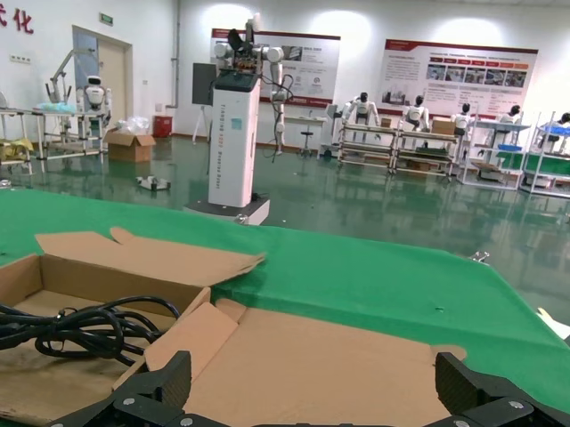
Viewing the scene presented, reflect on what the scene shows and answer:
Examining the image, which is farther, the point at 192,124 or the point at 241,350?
the point at 192,124

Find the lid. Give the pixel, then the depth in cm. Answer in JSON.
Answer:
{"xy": [339, 355], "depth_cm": 40.1}

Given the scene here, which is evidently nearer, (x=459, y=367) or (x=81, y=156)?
(x=459, y=367)

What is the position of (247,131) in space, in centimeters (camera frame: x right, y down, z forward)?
(-28.5, -60.5, 249.9)

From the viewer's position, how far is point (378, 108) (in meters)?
6.43

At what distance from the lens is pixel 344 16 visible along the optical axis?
615.0 centimetres

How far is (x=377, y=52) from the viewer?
20.371 feet

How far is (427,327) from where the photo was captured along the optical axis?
1.575 feet

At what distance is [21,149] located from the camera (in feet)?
13.11

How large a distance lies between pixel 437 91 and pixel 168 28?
514.3 cm

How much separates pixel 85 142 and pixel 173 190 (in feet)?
7.04

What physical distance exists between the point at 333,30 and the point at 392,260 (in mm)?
6524

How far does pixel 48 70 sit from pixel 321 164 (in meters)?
4.29

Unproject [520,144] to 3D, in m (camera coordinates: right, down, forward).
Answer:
(3.896, -1.188, 5.760)

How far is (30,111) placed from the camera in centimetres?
421.3

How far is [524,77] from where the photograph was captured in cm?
585.5

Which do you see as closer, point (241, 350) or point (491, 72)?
point (241, 350)

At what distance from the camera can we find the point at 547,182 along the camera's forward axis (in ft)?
17.70
